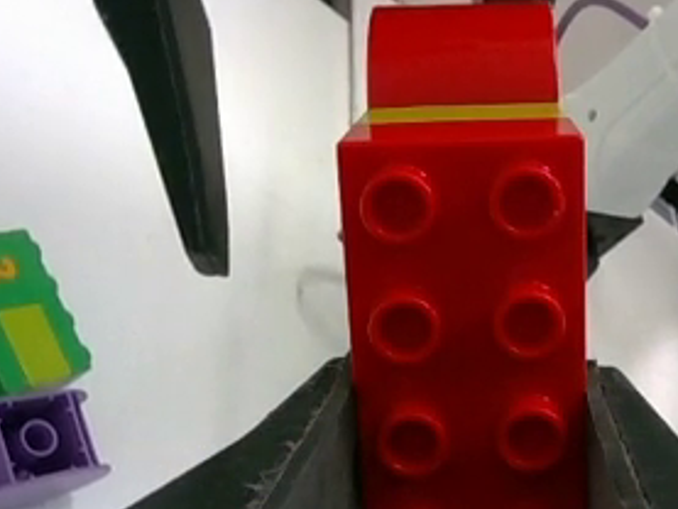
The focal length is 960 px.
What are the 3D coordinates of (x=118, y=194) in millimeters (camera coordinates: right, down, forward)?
(-106, -29, 499)

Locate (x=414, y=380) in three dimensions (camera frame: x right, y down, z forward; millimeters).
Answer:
(10, 17, 129)

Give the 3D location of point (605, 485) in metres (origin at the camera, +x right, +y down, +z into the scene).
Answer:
(0.029, 0.025, 0.101)

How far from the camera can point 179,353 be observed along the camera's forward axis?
0.48m

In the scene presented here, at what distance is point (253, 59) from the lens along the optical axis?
25.11 inches

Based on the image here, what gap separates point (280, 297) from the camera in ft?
1.78

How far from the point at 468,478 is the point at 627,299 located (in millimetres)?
775

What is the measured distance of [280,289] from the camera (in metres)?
0.55

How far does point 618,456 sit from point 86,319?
1.239 feet

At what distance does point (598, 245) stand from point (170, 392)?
23.2 cm

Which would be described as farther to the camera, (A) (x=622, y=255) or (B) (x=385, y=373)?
(A) (x=622, y=255)

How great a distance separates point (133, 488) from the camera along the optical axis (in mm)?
424

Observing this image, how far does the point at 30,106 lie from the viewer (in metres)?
0.49

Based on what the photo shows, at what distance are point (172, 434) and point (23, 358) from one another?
90mm

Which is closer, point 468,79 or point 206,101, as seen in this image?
point 468,79

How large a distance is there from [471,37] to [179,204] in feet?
0.21

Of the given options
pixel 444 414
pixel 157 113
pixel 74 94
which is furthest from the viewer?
pixel 74 94

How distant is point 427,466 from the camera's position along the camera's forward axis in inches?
5.06

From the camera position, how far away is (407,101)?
0.16m

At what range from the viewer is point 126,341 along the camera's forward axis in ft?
1.51

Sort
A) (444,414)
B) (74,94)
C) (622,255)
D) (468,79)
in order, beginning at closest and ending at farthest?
(444,414) → (468,79) → (74,94) → (622,255)

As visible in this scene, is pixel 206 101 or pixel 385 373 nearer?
pixel 385 373

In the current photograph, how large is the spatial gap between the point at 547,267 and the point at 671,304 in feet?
2.86
